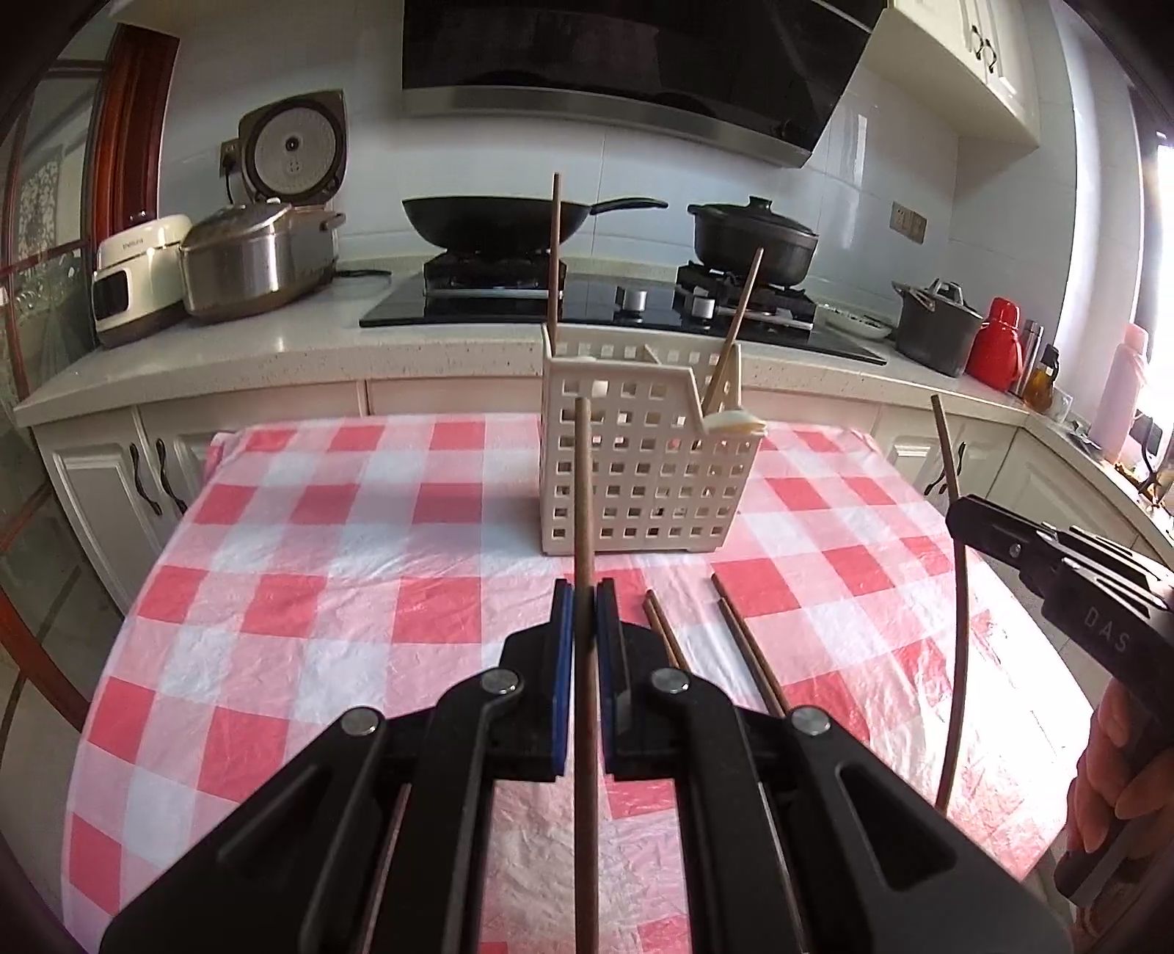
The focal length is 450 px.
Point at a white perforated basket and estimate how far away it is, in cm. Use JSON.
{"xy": [630, 470], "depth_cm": 28.8}
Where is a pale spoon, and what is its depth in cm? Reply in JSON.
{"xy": [730, 423], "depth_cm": 26.6}
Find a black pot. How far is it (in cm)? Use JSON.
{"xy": [753, 235], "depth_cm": 62.3}
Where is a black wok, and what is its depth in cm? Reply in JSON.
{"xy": [498, 221], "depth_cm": 54.9}
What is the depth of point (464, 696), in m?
0.069
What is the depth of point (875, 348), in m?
0.746
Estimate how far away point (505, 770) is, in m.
0.060
